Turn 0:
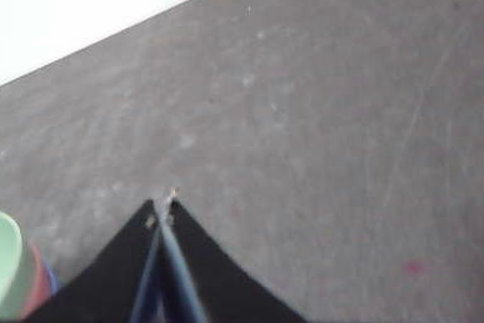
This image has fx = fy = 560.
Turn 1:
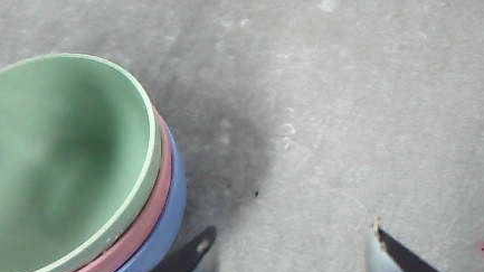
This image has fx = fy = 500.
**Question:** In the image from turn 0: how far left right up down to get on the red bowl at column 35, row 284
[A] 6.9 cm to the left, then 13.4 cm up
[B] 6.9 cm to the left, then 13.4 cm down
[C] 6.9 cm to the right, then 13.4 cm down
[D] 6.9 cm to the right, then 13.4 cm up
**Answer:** [B] 6.9 cm to the left, then 13.4 cm down

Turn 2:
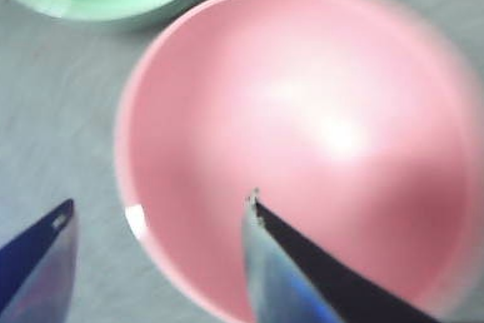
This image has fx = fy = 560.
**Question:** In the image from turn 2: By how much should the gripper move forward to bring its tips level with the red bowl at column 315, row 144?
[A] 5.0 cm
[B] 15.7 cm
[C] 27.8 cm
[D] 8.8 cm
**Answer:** [B] 15.7 cm

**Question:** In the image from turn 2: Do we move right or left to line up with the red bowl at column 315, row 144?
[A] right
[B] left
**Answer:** [A] right

